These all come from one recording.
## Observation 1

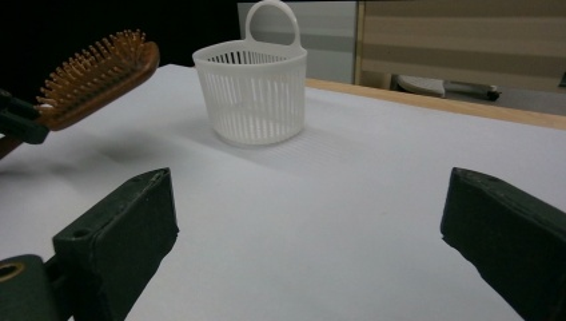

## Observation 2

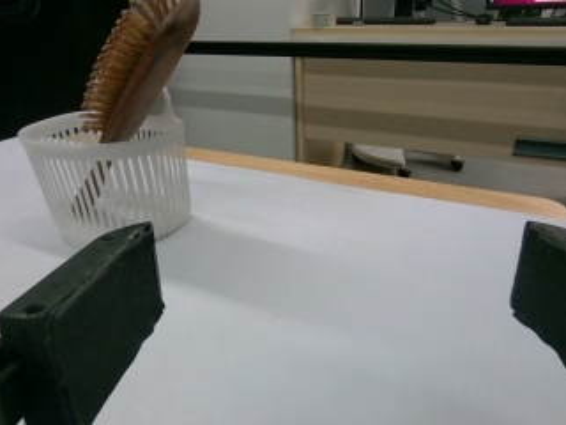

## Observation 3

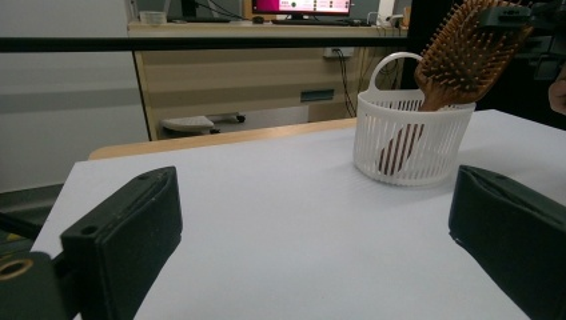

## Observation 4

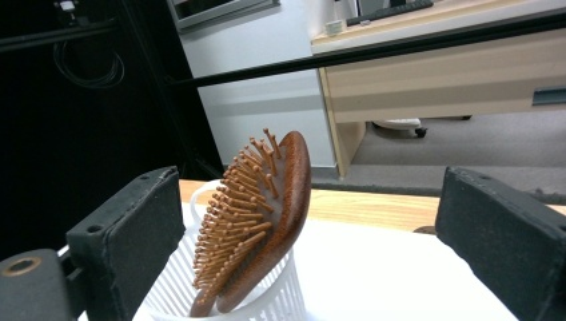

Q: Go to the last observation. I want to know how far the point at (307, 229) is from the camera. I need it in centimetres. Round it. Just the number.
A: 38
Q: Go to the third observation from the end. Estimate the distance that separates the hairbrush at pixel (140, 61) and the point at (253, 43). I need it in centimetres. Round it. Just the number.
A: 100
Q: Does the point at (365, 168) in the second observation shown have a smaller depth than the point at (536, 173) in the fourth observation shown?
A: No.
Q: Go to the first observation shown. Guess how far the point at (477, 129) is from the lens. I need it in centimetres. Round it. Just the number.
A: 33
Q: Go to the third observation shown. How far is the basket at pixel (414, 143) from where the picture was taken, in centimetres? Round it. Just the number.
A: 31
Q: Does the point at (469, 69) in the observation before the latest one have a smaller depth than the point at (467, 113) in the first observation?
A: Yes.
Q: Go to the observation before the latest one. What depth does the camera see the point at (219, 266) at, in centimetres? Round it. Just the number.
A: 23
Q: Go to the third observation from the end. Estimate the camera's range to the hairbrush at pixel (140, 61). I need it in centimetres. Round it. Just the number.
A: 25
